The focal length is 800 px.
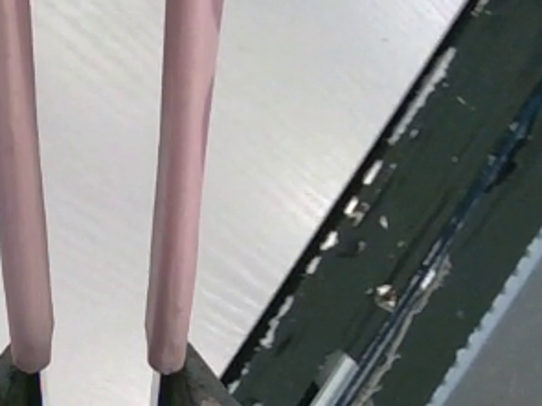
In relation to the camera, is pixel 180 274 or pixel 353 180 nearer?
pixel 180 274

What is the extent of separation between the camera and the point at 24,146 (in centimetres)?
9.7

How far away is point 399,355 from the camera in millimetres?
390

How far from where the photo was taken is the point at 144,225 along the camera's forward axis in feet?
0.959

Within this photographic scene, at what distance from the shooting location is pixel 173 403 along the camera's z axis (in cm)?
11.1

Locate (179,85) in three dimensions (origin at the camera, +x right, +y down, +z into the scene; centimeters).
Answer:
(-1.1, -1.4, 9.6)

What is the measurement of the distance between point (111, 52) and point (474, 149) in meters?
0.186

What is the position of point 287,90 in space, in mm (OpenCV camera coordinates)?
(5, -43, 314)

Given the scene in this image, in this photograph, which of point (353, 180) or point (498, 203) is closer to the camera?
point (353, 180)

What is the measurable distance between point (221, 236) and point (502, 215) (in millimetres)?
154

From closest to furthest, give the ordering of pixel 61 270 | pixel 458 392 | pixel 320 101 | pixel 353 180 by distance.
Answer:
pixel 61 270 → pixel 320 101 → pixel 353 180 → pixel 458 392

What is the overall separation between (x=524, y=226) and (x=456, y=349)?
0.068 meters

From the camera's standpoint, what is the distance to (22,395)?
10.6 cm

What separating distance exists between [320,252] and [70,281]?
114 mm

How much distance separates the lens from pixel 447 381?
1.364ft

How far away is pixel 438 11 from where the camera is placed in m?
0.348

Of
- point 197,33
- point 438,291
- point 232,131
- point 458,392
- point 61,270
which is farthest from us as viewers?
point 458,392

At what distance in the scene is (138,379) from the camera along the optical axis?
31.0 centimetres

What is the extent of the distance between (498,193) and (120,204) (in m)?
0.193

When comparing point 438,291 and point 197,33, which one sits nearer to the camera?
point 197,33

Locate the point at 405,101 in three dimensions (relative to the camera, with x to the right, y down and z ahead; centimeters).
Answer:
(5.4, -4.2, 35.5)

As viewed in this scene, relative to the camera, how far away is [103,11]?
0.262 meters
